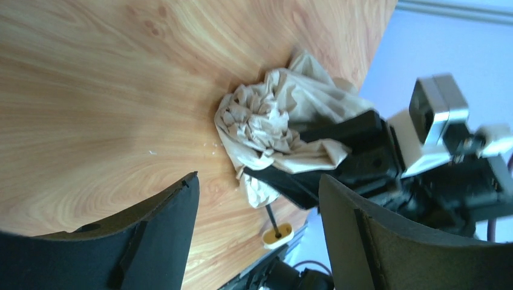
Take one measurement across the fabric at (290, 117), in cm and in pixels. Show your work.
Actual size ≈ 9.9 cm
Endpoints: (266, 74), (318, 169)
Size in the image = √((318 − 266)² + (169 − 74)²) = 108 px
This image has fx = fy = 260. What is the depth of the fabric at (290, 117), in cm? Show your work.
Distance = focal length × actual size ÷ size in the image = 260 × 9.9 ÷ 108 = 23.8 cm
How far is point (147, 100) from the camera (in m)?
0.153
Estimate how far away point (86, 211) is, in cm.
14.5
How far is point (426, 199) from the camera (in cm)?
25.4
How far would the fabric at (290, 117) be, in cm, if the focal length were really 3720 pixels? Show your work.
Distance = focal length × actual size ÷ size in the image = 3720 × 9.9 ÷ 108 = 341.0 cm
